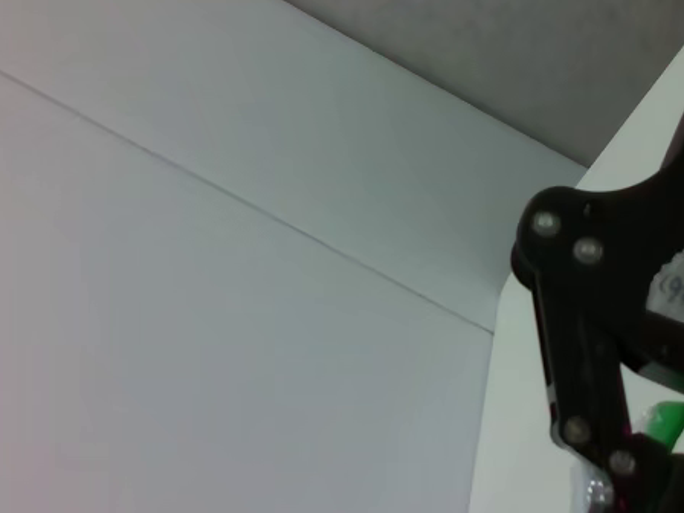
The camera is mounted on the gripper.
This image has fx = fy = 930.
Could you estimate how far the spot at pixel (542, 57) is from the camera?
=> 0.970 m
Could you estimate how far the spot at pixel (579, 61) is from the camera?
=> 0.964 m
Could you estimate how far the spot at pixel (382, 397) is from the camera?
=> 0.656 m
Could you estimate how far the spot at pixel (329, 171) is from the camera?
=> 0.821 m
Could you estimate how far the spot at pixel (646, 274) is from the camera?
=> 0.155 m
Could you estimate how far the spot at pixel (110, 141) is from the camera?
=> 0.721 m
